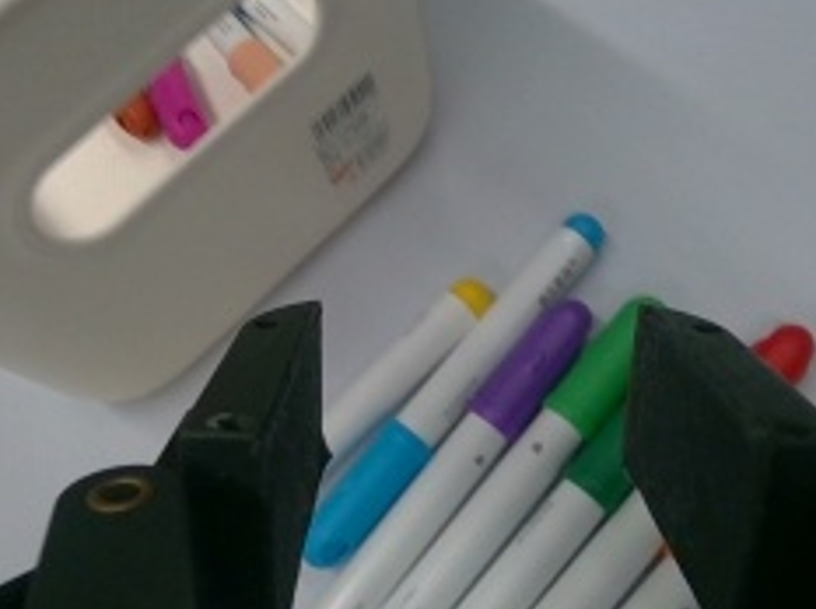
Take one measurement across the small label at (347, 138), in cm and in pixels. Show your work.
Physical size ~ 2.5 cm
Edges: (323, 163), (380, 106)
Size in the image = sqrt((380 - 323)**2 + (163 - 106)**2) = 81 px
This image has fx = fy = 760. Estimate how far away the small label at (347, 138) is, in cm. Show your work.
Depth = focal length * physical size / size in the image = 760 * 2.5 / 81 = 23.5 cm
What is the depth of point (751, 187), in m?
0.250
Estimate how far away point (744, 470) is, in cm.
7.0
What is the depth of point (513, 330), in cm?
23.5
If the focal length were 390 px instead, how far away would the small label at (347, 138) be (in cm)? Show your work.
Depth = focal length * physical size / size in the image = 390 * 2.5 / 81 = 12.0 cm
